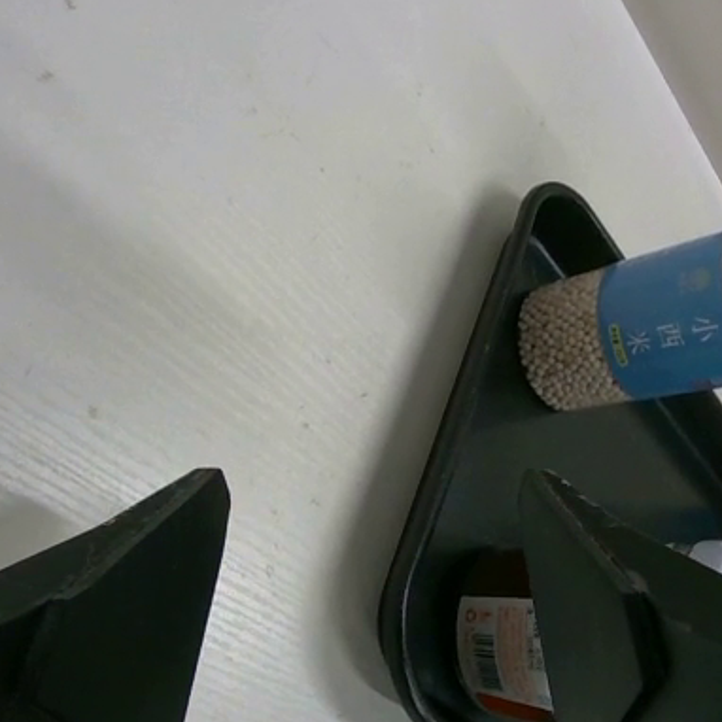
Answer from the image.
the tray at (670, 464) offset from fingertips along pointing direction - 15.7 centimeters
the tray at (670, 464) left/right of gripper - right
